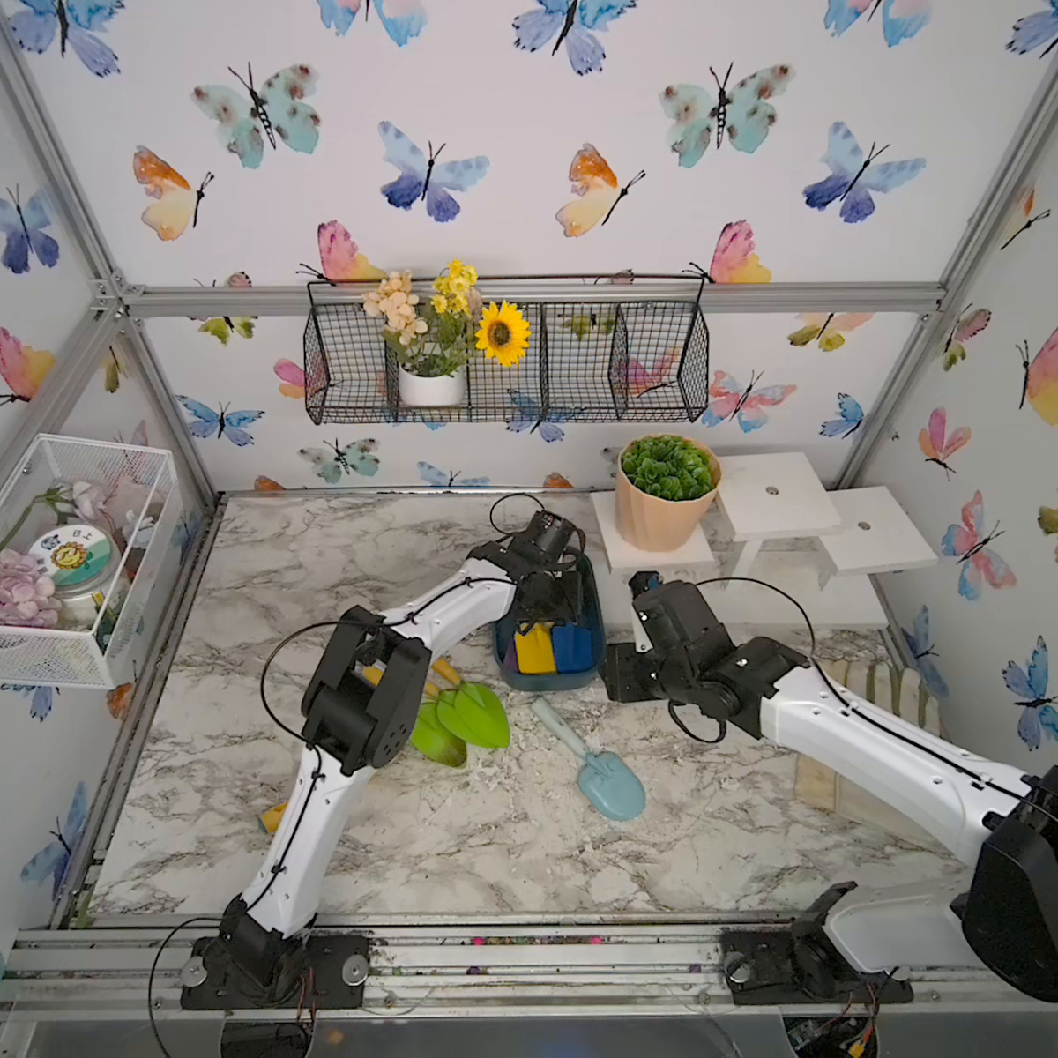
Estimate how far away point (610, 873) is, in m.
0.824
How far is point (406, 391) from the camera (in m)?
0.944
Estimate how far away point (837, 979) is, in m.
0.665
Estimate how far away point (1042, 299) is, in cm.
93.4
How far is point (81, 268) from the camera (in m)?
0.888
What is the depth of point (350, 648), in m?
0.607
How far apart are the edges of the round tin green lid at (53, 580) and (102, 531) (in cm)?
6.4
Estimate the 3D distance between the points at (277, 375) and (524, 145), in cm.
51.0
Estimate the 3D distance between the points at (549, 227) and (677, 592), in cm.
55.6
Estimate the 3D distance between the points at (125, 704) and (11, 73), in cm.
80.7
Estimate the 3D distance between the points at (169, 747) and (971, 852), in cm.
91.4
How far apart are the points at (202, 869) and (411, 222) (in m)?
0.878
